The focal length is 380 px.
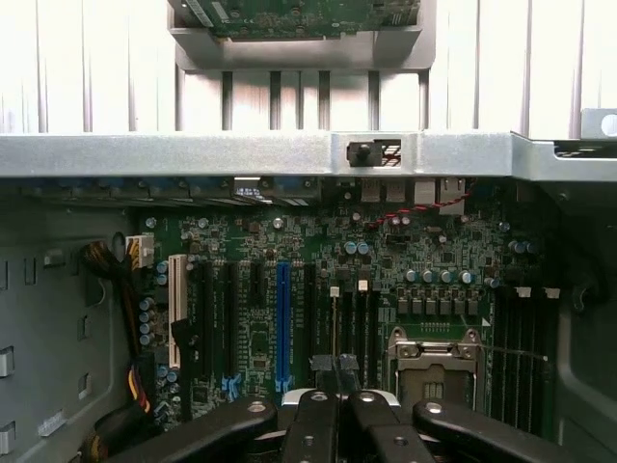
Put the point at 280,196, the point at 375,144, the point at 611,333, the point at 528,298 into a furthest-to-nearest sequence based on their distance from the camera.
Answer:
the point at 528,298, the point at 611,333, the point at 280,196, the point at 375,144

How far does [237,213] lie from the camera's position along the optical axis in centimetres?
29.5

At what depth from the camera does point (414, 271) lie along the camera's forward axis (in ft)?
0.926

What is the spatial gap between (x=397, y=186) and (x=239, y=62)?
16.3cm

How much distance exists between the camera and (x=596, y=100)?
291mm

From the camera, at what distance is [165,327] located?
0.989 ft

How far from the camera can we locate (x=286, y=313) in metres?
0.287

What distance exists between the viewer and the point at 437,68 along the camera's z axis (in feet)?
0.981

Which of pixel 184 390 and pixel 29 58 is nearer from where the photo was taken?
pixel 184 390

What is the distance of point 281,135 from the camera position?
14.1 cm

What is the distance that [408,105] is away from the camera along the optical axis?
301 millimetres

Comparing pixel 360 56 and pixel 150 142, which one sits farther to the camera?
pixel 360 56

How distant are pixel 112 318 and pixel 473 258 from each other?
274 millimetres

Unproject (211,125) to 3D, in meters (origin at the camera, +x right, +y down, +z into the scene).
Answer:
(-0.079, -0.091, 0.310)

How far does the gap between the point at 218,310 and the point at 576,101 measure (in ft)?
1.060

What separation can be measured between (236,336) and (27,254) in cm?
15.1

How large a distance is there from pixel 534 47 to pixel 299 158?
0.865 feet

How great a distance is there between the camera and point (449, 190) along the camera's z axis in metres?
0.258

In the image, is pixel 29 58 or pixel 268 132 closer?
pixel 268 132

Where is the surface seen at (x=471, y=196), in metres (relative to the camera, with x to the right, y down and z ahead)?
(0.123, -0.030, 0.283)

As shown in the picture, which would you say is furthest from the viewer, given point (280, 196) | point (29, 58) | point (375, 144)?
point (29, 58)

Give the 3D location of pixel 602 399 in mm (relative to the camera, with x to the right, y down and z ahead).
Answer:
(192, 106, 245)

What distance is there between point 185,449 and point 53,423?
199mm
